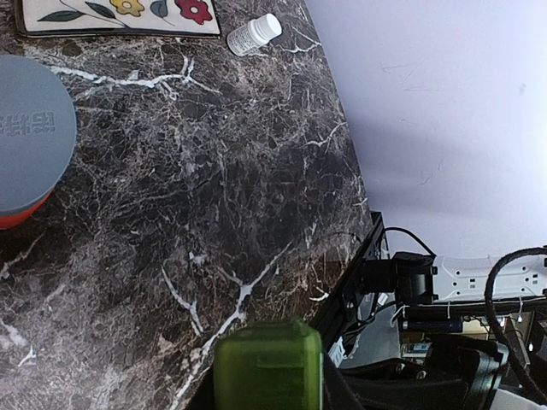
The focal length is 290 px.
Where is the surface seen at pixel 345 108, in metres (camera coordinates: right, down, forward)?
(0.184, -0.227, 0.635)

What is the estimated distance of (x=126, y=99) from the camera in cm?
20.6

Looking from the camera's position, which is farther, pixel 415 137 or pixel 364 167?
pixel 364 167

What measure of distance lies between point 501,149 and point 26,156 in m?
0.709

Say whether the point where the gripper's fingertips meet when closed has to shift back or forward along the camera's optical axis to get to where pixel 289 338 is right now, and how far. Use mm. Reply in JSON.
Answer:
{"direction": "back", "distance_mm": 32}

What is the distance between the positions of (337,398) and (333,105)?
54.2 cm

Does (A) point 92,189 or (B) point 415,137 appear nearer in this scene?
(A) point 92,189

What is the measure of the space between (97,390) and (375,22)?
0.743 metres

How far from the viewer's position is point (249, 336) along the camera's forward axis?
62mm

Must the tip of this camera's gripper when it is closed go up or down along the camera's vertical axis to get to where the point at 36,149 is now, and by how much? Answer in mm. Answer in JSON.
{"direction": "up", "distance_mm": 71}

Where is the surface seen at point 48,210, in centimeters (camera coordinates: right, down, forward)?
(-14.0, 0.3, 15.2)

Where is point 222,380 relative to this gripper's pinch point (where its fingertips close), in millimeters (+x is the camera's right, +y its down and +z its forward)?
(-13, -13, -32)

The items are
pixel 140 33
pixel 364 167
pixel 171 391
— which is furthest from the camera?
pixel 364 167

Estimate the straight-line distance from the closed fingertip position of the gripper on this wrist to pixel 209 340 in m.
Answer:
0.175

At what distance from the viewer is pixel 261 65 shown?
35.7 centimetres

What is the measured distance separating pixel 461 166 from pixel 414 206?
147 millimetres

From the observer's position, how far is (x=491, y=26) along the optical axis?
392mm

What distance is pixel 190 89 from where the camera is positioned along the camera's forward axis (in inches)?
10.22

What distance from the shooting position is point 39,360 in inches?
5.11

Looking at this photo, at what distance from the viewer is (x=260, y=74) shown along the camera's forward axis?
354 millimetres

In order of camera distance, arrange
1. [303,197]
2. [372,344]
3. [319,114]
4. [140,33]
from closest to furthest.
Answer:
[140,33]
[303,197]
[319,114]
[372,344]

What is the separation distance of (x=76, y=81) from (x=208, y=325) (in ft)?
0.755

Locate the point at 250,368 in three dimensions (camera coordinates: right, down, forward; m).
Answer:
(-0.003, 0.037, 0.059)

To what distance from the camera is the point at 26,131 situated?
6.7cm

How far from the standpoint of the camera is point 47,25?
0.136m

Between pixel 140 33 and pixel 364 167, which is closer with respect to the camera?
pixel 140 33

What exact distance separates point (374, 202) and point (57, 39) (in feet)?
2.238
